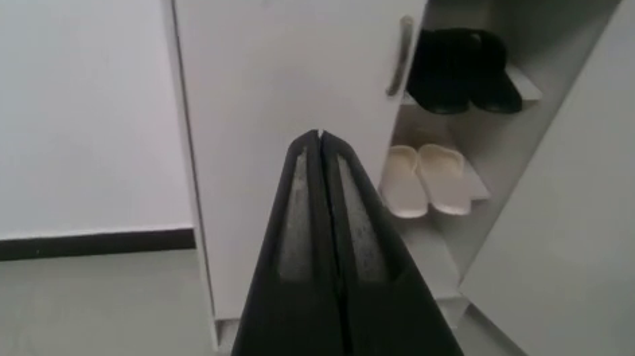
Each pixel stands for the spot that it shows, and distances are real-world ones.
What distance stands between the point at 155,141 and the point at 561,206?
0.615 meters

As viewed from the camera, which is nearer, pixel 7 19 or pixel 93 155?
pixel 7 19

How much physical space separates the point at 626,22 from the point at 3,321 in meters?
1.048

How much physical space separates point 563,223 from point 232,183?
1.393 ft

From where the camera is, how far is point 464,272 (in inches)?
31.57

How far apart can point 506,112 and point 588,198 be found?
0.142 m

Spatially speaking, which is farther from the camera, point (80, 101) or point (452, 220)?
point (452, 220)

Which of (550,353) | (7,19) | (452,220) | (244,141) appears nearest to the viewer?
(244,141)

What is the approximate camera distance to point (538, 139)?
0.596 m

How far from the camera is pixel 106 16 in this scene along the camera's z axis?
1.905ft

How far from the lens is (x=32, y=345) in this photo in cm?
77.0

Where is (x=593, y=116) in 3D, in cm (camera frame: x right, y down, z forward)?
(30.6, -6.9, 51.1)

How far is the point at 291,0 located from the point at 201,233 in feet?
1.010

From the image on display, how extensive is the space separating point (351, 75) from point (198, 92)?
0.488 ft

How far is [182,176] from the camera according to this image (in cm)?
80.3

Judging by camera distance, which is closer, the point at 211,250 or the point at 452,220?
the point at 211,250

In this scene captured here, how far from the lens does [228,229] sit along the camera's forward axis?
0.552 metres

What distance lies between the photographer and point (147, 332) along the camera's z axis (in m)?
0.814

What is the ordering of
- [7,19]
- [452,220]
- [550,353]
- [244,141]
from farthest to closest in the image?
[452,220] > [550,353] > [7,19] > [244,141]

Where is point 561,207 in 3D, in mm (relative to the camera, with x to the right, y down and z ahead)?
(308, 37, 583)

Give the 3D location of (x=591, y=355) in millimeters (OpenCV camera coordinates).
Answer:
(363, 237, 622)

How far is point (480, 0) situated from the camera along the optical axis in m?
0.677

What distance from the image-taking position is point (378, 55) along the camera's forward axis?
423 mm
